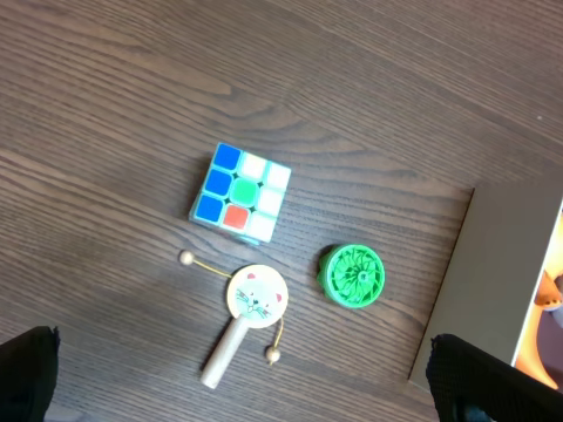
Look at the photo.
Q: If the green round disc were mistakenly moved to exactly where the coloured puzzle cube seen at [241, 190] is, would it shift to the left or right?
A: Left
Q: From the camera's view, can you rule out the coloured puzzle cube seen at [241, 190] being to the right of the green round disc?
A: Yes
